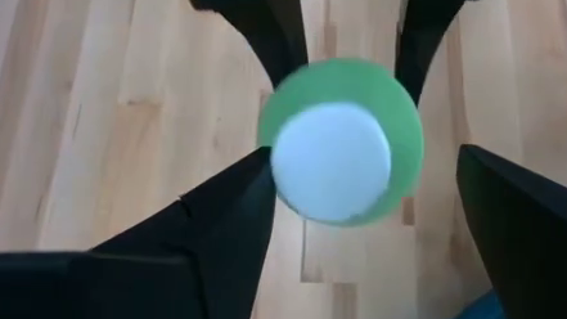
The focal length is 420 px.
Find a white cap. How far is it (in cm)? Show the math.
Location: (332, 149)
Edges: (271, 162), (390, 162)
Apparent size = 390 - 271 = 119 px
Real size ≈ 2.7 cm
Distance = focal length * real size / apparent size = 420 * 2.7 / 119 = 9.5 cm
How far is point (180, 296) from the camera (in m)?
0.05
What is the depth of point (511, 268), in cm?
8.3
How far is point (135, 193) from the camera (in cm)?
35.1
